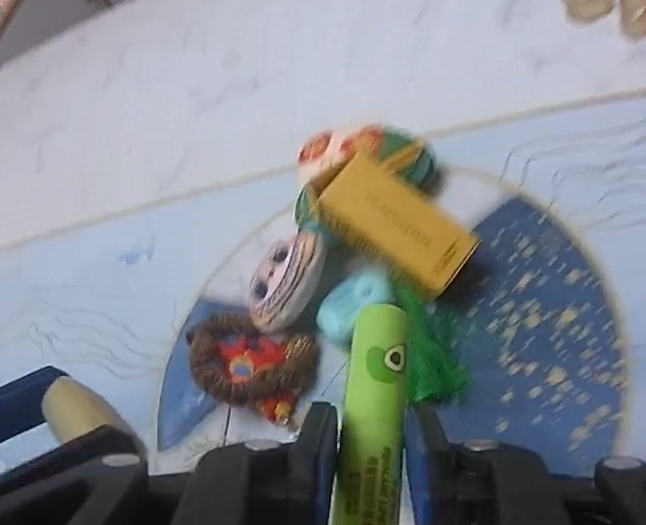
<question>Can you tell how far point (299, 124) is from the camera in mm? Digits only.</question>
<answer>428</answer>
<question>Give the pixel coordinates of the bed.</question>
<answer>No bed visible.</answer>
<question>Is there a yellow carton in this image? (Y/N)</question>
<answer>Y.</answer>
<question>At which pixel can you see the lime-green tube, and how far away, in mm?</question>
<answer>(372, 438), 139 mm</answer>
